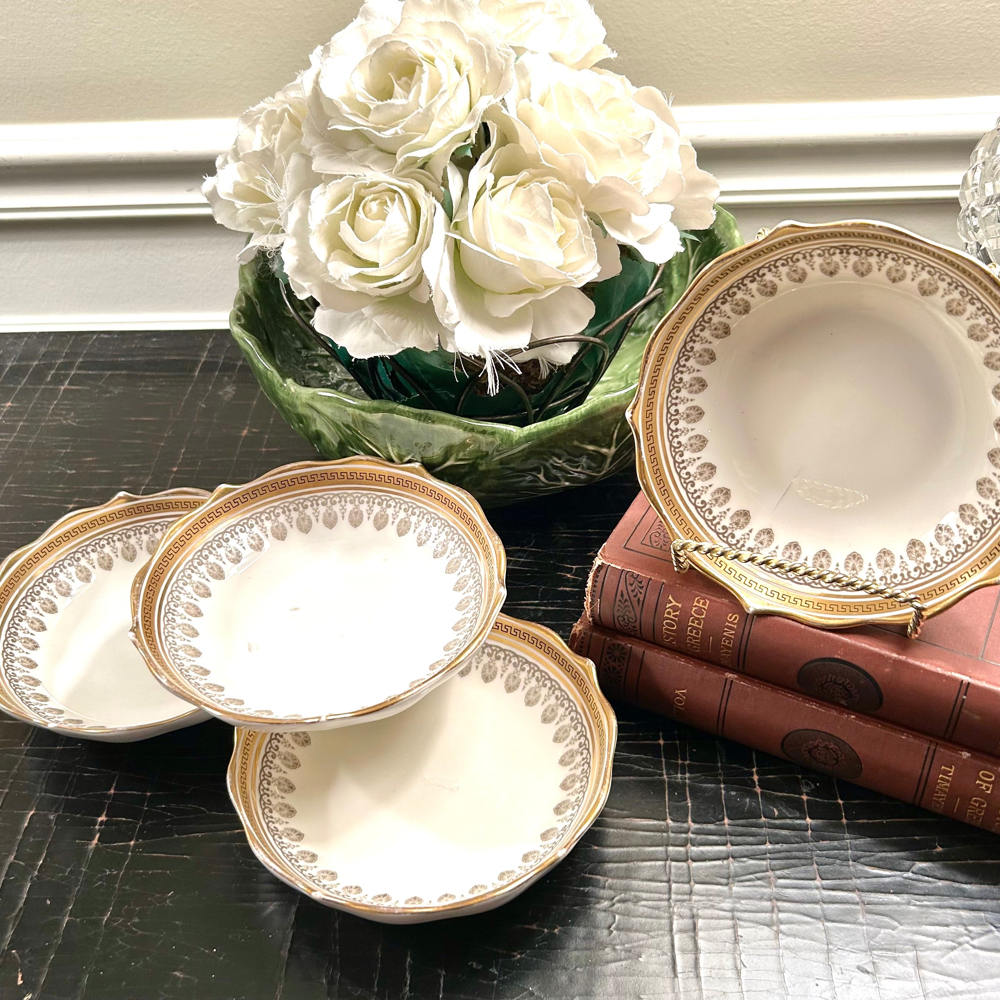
**Question:** Compute the depth of the green cabbage leaf bowl at column 453, row 436 in camera coordinates. [inches] A rough figure will do. Tell me briefly.
**Answer:** Depth: 25 inches.

**Question:** Estimate how far from the lens the white ceramic bowl with gold rim at column 438, row 786 is. [inches] A rough figure will do. Tell me briefly.
**Answer:** It's about 23 inches away.

**Question:** distance camera the spot at column 578, row 19
[inches] A rough figure will do. Tell me briefly.
**Answer:** Estimated at 24 inches.

**Question:** How much farther into the scene does the spot at column 355, row 449 lie than the spot at column 473, row 823 in inches? A rough figure will do. Tell me briefly.
**Answer:** 3 inches, approximately.

